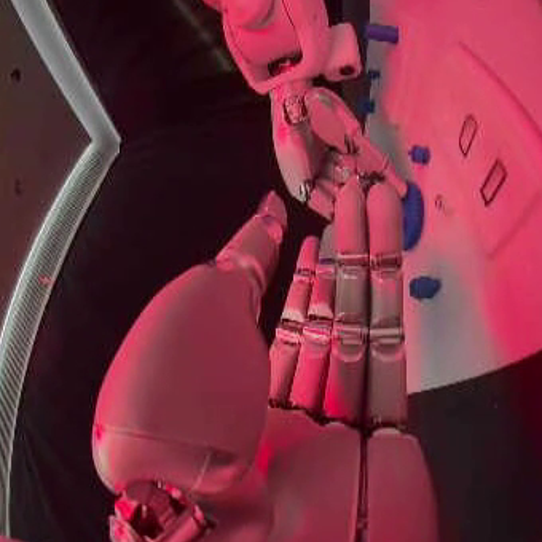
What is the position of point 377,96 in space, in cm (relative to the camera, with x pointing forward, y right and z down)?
(26.7, 16.3, -20.9)

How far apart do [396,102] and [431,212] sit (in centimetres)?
13.0

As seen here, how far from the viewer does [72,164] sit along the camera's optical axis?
36.33 inches

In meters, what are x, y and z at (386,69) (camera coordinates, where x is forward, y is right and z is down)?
(0.216, 0.155, -0.209)

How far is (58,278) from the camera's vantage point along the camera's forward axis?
92.9cm

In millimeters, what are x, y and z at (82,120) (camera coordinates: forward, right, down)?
(908, -1169, -795)

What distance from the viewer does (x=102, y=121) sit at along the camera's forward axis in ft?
3.335

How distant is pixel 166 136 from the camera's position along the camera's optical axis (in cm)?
100.1

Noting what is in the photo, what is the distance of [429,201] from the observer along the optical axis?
0.167m

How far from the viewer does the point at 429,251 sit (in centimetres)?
17.0

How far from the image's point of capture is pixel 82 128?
3.050 ft

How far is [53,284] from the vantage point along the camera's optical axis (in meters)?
0.905

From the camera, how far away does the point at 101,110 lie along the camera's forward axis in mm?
991
